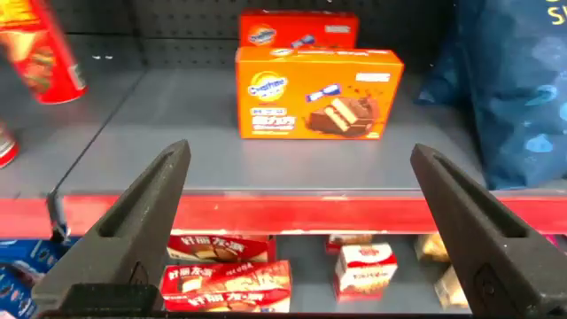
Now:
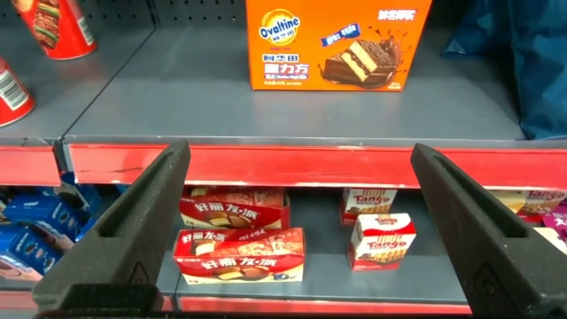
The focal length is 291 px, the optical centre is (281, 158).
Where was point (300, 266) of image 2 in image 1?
[287, 299]
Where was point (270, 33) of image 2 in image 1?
[258, 91]
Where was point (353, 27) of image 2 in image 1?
[334, 87]
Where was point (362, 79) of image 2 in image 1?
[344, 129]
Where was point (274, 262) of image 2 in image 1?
[261, 297]
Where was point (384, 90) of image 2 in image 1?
[364, 139]
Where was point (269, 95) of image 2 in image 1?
[258, 143]
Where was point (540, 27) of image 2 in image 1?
[494, 91]
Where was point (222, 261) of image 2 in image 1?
[209, 297]
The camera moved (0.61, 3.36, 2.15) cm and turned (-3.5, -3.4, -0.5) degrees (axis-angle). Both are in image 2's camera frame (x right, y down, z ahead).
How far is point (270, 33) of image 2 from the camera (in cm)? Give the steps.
Match in image 1: (258, 91)
Lens distortion: small
Corrected for the turn = (258, 91) rotated by (3.5, 3.4, 0.5) degrees = (276, 72)
Shift in y = 72 - 33 = 39 px
Pixels from centre = 72 - 158 = -86 px
Depth = (focal length * move down - pixels from centre * move ahead) / shift = (291 * 3.36 - (-86) * 2.15) / 39 = (977.76 - (-184.9)) / 39 = 1162.66 / 39 = 29.8 cm
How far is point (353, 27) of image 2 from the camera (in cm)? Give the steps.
Match in image 1: (334, 87)
Lens distortion: small
Corrected for the turn = (334, 87) rotated by (3.5, 3.4, 0.5) degrees = (354, 67)
Shift in y = 67 - 27 = 40 px
Pixels from centre = 67 - 158 = -91 px
Depth = (focal length * move down - pixels from centre * move ahead) / shift = (291 * 3.36 - (-91) * 2.15) / 40 = (977.76 - (-195.65)) / 40 = 1173.41 / 40 = 29.3 cm
